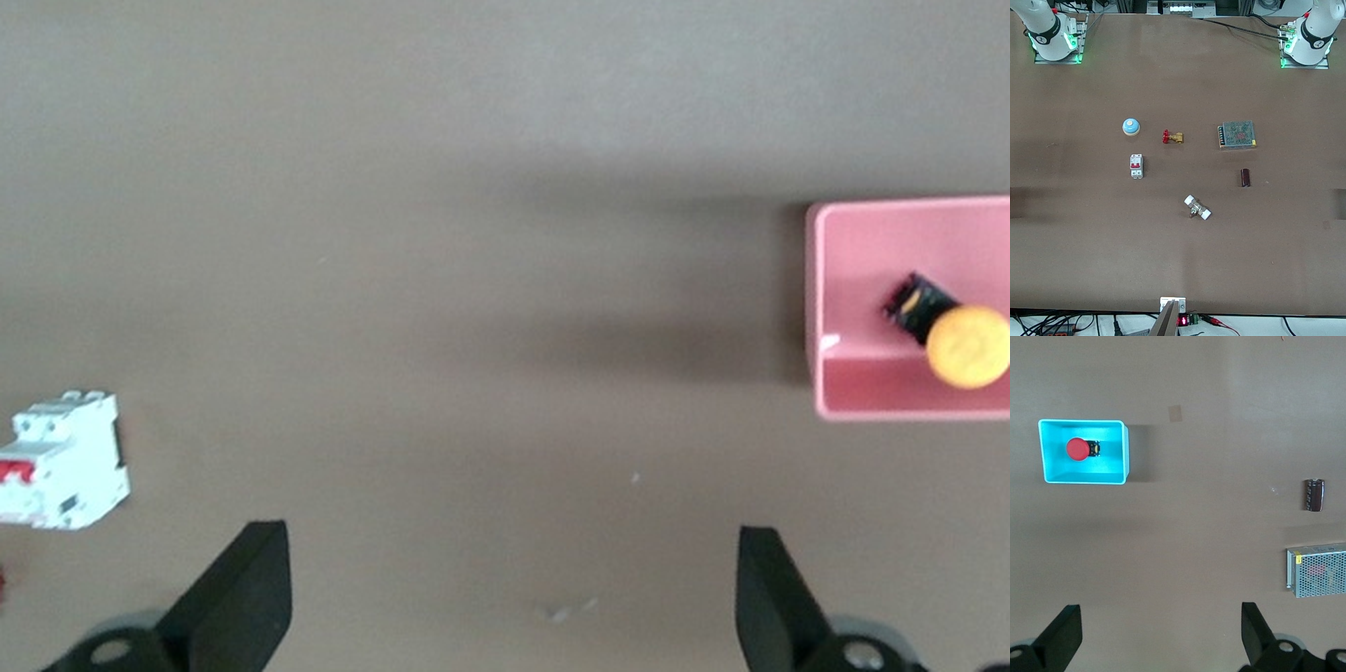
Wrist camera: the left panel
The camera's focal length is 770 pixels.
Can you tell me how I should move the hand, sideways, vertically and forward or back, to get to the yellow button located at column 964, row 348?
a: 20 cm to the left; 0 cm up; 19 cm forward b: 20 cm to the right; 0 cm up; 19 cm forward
b: 20 cm to the right; 0 cm up; 19 cm forward
